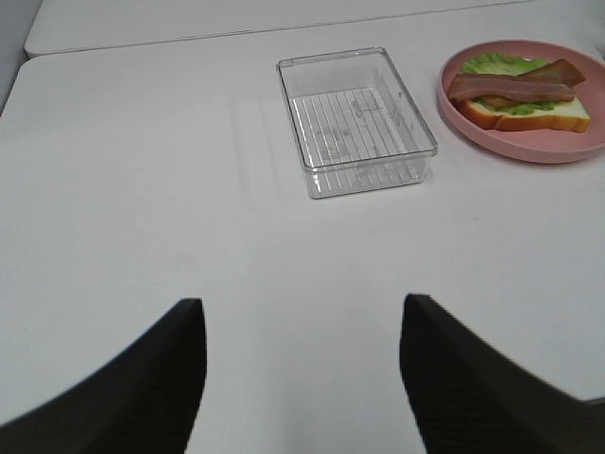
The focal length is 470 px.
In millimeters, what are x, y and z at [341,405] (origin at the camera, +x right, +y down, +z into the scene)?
(30, 145, 343)

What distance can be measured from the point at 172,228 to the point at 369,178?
0.662ft

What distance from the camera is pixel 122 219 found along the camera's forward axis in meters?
0.46

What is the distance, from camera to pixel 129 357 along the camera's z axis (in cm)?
8.7

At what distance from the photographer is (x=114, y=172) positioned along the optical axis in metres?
0.51

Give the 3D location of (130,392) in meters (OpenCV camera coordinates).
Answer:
(-0.027, 0.030, 0.075)

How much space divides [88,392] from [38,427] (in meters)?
0.01

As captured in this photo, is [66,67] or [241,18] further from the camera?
[241,18]

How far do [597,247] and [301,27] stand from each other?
0.49 m

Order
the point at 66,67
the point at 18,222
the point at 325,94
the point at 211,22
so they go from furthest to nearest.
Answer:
the point at 211,22 → the point at 66,67 → the point at 325,94 → the point at 18,222

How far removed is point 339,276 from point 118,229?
0.720 feet

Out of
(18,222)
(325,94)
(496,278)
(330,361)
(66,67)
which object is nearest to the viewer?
(330,361)

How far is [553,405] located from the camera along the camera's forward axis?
71 mm

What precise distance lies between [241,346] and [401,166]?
0.23 meters

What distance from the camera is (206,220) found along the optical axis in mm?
461

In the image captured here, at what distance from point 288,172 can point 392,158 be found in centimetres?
11.5

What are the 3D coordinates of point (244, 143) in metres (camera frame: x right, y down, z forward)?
(-0.065, -0.072, 0.534)

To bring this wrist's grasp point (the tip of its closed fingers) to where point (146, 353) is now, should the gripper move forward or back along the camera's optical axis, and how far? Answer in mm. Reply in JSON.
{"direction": "back", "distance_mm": 32}

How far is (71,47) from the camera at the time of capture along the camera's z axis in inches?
26.49

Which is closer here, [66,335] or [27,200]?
[66,335]

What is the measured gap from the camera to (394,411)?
13.36 inches

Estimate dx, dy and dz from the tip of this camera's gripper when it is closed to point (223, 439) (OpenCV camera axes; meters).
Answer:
(-0.054, 0.132, 0.209)

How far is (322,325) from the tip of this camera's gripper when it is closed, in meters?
0.27

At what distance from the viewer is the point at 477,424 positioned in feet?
0.25

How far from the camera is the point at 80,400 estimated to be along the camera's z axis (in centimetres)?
7.3

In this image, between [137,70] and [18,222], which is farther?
[137,70]

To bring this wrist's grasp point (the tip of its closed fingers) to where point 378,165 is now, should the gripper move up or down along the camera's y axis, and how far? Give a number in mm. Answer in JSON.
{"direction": "up", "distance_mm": 72}
